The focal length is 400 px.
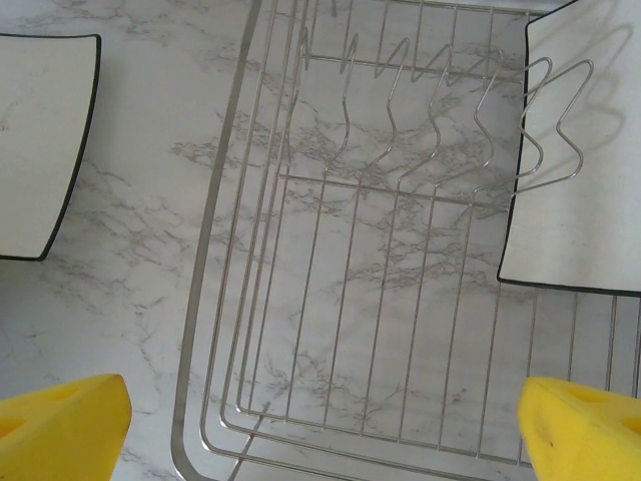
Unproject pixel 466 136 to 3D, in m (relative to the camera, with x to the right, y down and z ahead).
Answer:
(0.129, -0.095, 0.347)

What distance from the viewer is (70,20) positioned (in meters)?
0.39

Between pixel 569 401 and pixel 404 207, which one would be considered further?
pixel 404 207

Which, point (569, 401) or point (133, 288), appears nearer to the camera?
point (569, 401)

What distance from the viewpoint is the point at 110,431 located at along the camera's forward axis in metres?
0.09

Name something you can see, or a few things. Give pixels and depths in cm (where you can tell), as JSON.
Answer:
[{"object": "wire prongs", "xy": [433, 112]}, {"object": "dish rack", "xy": [215, 301], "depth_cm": 34.9}, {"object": "cream square plate", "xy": [577, 200], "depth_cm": 26.4}]

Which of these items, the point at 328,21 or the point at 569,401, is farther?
the point at 328,21

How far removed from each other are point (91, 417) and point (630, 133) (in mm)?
312

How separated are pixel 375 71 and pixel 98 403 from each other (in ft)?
1.15

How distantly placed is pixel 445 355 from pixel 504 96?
0.23 metres

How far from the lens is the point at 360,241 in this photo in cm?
34.5

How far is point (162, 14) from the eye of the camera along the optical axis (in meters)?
0.38

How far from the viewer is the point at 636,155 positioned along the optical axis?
0.24 m

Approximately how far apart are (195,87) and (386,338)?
28.9 cm

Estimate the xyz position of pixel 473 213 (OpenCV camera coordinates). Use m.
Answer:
(0.132, -0.026, 0.340)

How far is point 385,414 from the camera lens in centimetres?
32.9

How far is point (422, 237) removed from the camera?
34.1 centimetres

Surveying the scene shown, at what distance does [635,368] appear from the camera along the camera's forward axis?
316mm
